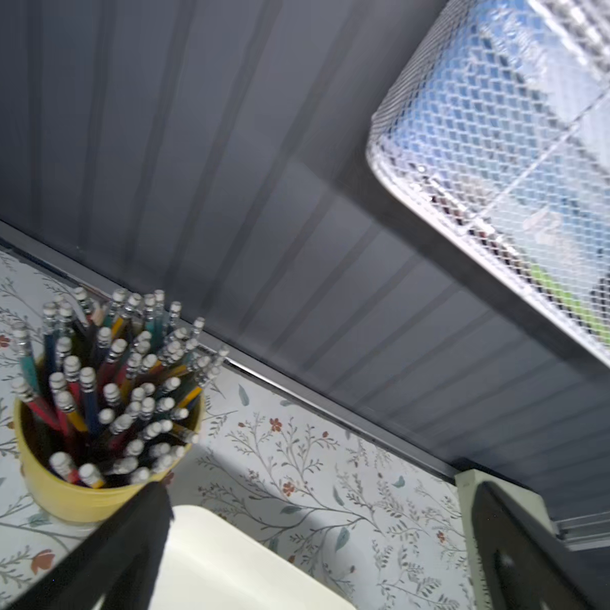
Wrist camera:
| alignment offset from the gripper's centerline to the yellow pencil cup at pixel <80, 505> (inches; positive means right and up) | [-6.2, -4.9] |
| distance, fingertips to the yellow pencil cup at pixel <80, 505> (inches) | 8.5 |
